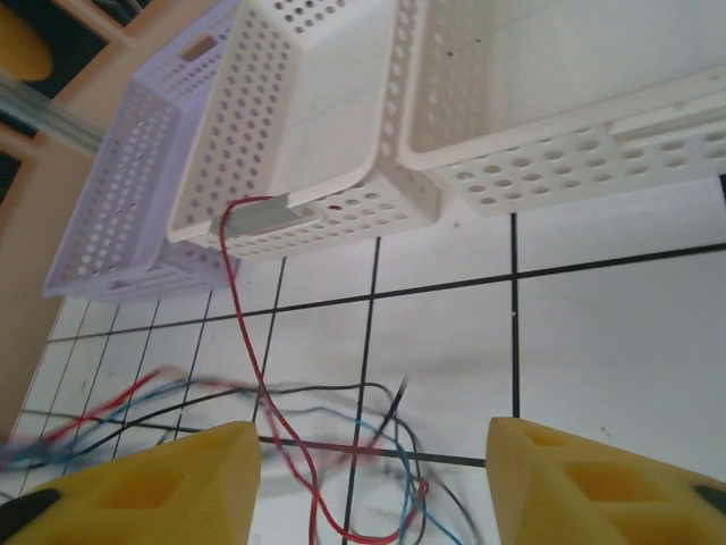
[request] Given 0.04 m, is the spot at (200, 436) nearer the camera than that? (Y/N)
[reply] N.
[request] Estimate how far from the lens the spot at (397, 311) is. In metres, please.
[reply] 0.293 m.
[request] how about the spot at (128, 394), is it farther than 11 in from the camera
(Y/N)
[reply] Y.
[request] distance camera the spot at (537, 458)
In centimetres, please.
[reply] 7.2 cm.
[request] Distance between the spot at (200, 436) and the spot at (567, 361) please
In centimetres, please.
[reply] 19.0 cm.
